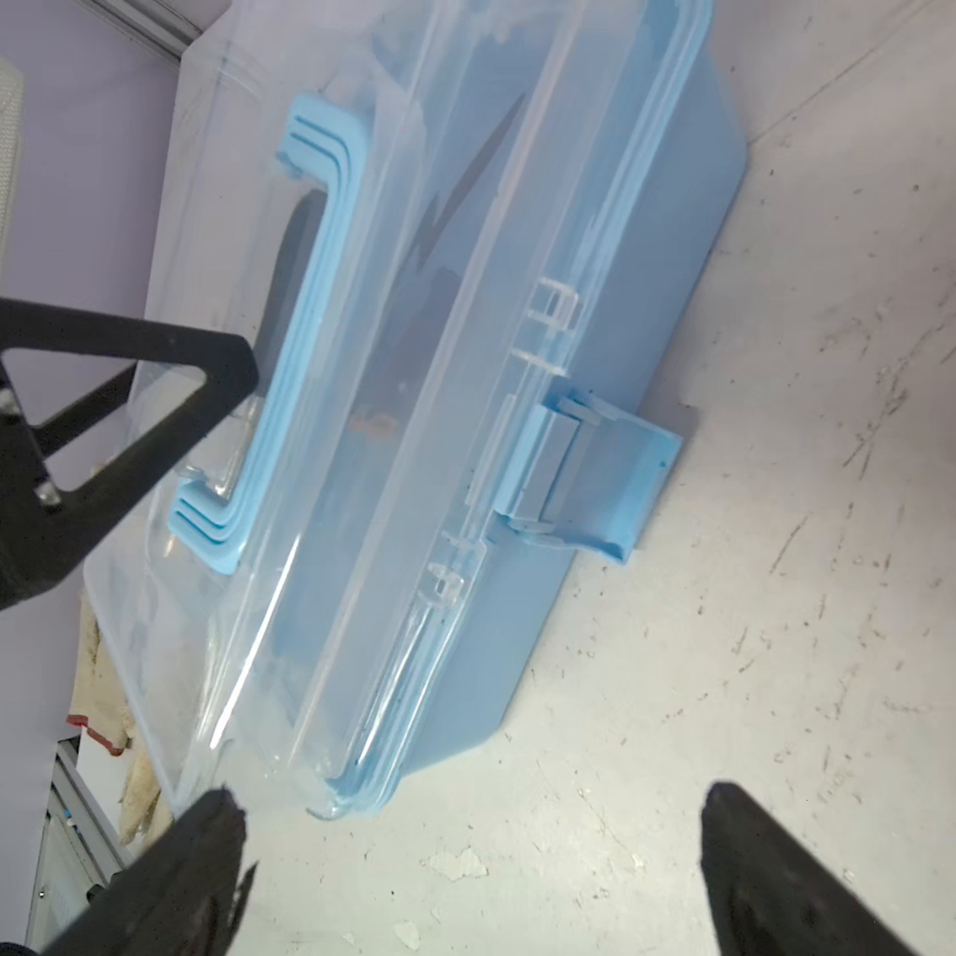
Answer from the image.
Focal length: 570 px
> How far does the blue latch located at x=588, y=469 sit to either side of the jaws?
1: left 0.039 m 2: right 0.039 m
2
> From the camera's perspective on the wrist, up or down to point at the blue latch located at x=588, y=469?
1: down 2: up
2
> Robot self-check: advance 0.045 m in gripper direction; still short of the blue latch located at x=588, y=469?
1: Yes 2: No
1
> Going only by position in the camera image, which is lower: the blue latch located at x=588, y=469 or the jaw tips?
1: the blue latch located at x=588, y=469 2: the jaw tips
2
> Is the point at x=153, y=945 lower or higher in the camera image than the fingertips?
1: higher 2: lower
2
